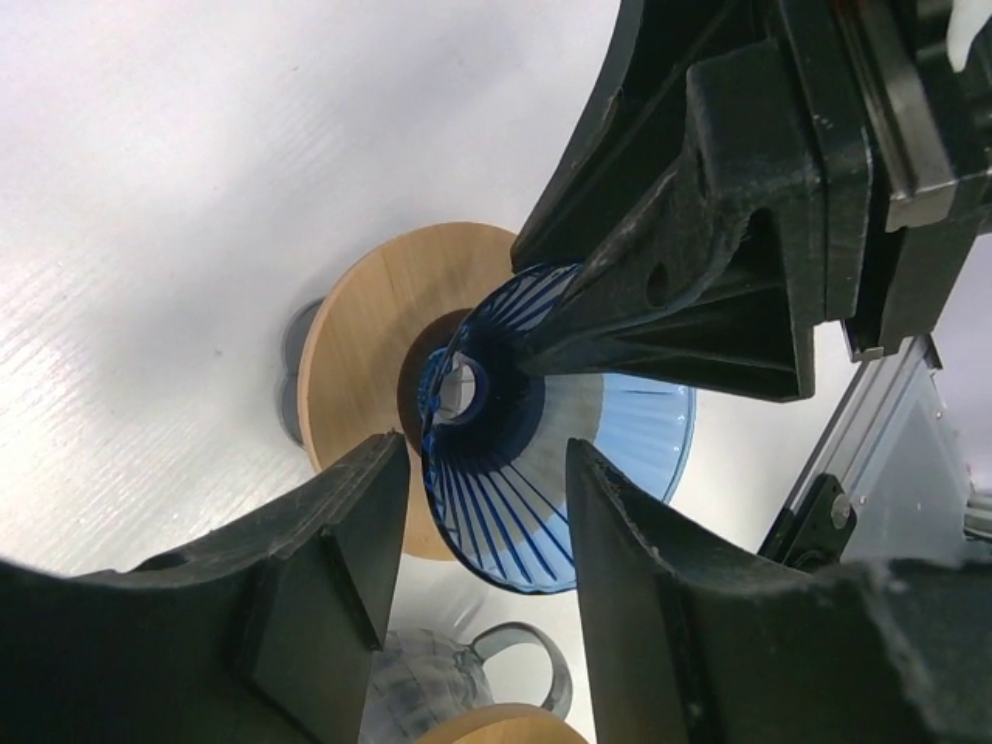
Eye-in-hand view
Q1. How much space is there between your fingertips and the blue ribbed dripper located at (496, 527)? In cm, please. Digits only.
A1. 4.9

Q2. In a straight line, how far is the wooden collar located at (365, 341) from the fingertips? In cm, please. Digits only.
A2. 6.4

